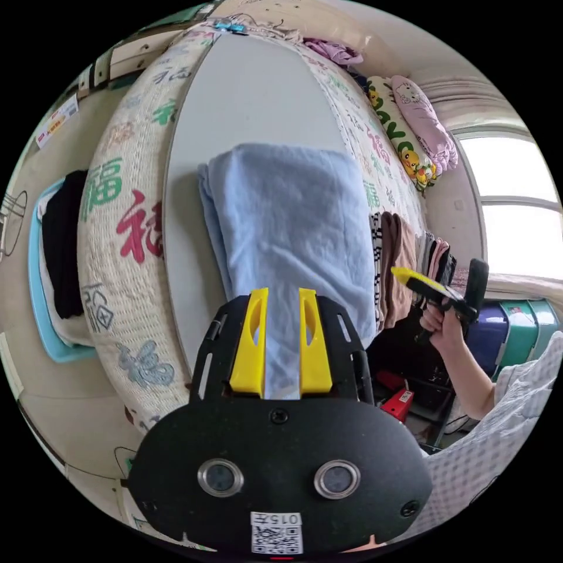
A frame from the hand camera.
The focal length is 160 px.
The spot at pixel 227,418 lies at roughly 4.4 centimeters from the camera.
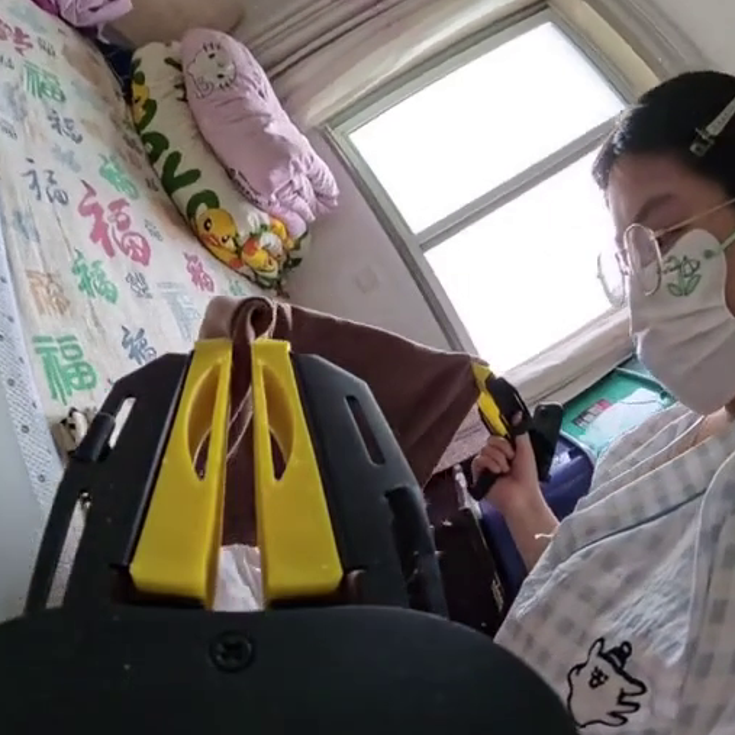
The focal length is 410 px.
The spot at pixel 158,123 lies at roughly 89.0 centimeters from the camera.
